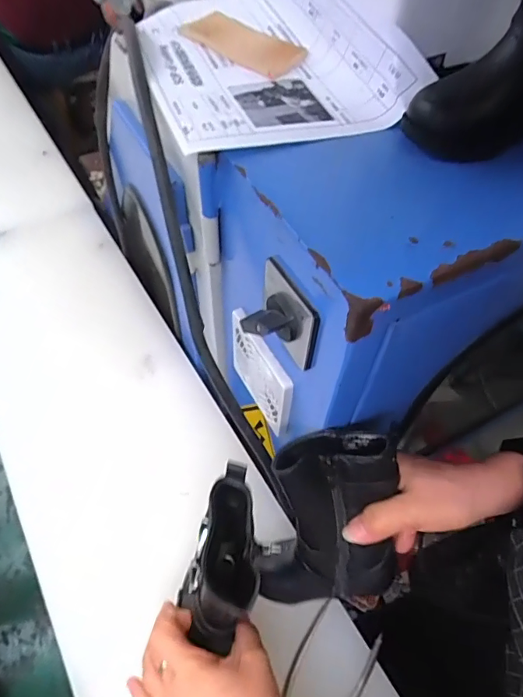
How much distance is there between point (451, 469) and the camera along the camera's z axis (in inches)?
14.33

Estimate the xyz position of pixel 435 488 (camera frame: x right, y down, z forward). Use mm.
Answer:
(132, 106, 355)

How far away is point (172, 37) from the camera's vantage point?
44.4 cm

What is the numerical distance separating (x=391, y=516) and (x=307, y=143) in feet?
0.94

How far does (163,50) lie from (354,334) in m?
0.35

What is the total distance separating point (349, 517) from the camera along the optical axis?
1.230 feet

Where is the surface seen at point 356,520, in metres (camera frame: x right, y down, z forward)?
(0.076, 0.136, 0.371)

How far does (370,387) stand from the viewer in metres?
0.35

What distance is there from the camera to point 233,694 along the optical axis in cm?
33.4

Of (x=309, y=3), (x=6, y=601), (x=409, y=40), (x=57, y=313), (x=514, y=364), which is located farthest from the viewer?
(x=514, y=364)

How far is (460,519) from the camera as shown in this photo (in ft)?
1.13

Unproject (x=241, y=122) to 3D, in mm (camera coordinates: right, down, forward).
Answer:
(-15, -170, 352)

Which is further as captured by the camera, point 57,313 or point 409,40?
point 57,313

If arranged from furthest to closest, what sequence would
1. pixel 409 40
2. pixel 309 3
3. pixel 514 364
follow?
pixel 514 364
pixel 309 3
pixel 409 40

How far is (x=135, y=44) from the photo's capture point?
16.19 inches

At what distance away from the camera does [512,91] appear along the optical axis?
0.30 m

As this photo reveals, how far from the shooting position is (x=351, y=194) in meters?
0.37

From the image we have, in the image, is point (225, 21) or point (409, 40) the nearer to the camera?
point (409, 40)

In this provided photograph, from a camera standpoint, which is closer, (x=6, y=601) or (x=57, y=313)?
(x=6, y=601)

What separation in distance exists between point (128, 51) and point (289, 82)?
149 mm

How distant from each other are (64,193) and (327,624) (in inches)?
31.46

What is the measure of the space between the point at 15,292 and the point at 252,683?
0.61 m

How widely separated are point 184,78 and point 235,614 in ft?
1.48
